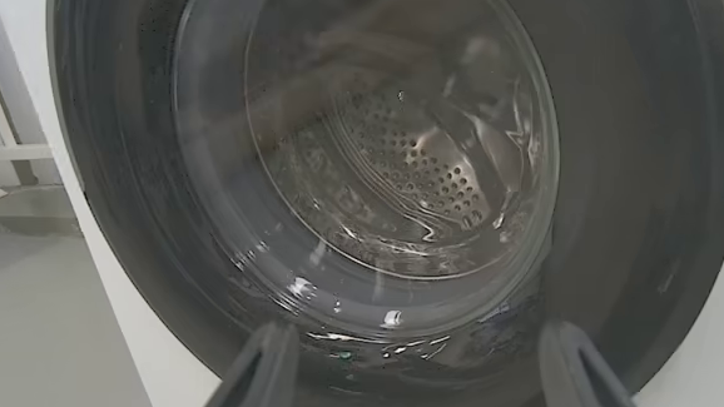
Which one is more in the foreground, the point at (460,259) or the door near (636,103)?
the door near (636,103)

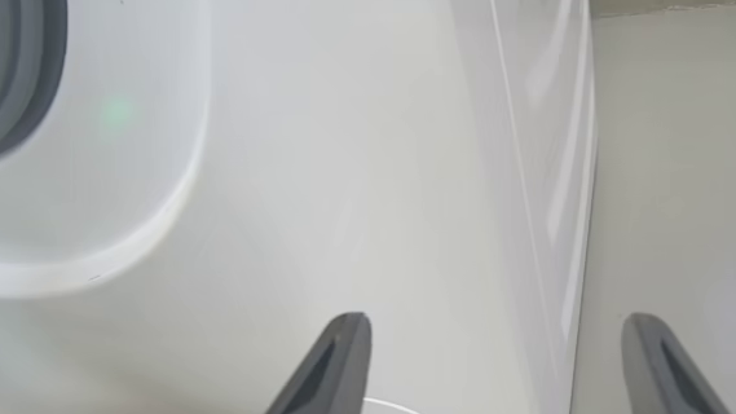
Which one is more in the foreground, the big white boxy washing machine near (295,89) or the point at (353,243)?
the big white boxy washing machine near (295,89)

